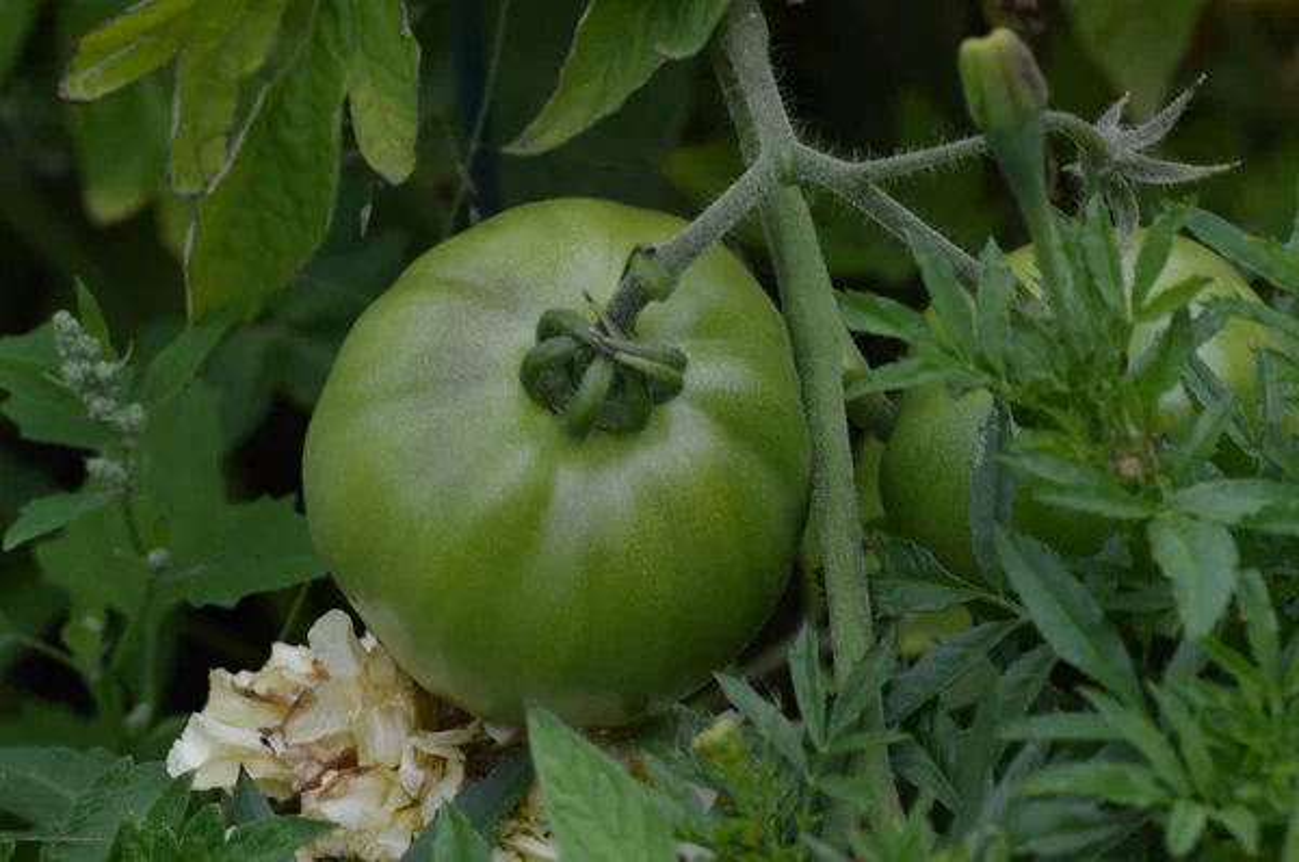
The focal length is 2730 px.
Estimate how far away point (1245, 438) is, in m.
0.473
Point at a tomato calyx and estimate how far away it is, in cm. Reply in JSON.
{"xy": [598, 373], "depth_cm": 49.1}
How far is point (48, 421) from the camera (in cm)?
63.5
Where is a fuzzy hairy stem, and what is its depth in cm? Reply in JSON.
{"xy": [880, 206], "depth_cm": 53.3}
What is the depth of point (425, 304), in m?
0.524
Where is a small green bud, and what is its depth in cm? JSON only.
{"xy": [1001, 81], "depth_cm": 43.0}
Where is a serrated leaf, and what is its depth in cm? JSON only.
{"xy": [1068, 616], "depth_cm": 43.3}
